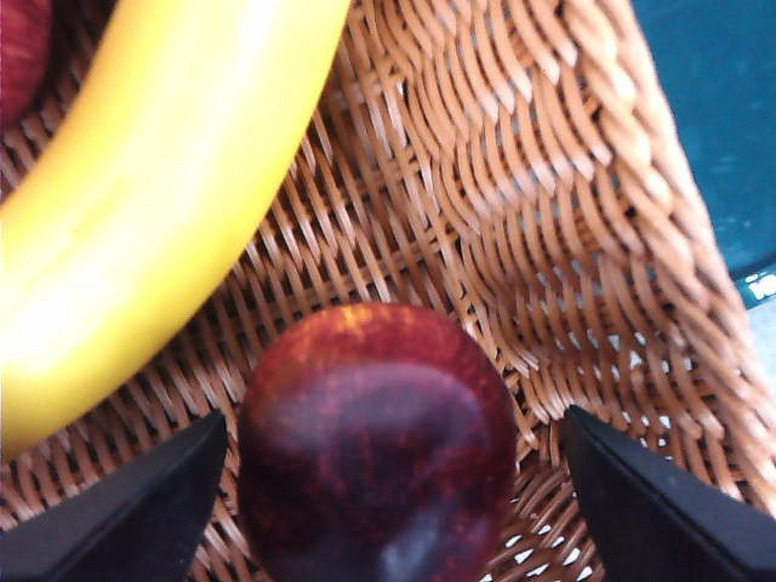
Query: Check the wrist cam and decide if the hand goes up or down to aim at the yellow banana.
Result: up
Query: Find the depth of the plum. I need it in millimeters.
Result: 92
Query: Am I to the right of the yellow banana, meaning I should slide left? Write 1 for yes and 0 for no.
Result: 1
